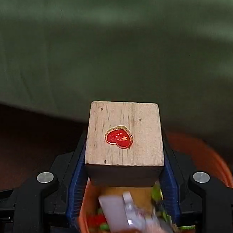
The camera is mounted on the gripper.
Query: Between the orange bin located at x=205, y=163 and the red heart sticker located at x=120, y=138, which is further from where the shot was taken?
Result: orange bin
